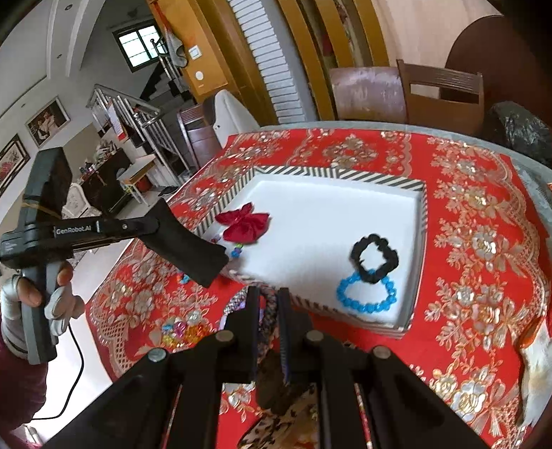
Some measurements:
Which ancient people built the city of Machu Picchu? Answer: The Inca
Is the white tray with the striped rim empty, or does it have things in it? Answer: It has things in it
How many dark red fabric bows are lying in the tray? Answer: There is one dark red bow.
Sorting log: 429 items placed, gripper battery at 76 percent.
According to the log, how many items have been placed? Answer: 429 items
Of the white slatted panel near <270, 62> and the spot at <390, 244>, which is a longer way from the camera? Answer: The white slatted panel near <270, 62>.
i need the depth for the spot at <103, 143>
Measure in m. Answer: About 2.83 m.
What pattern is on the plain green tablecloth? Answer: The tablecloth is red, with a floral pattern
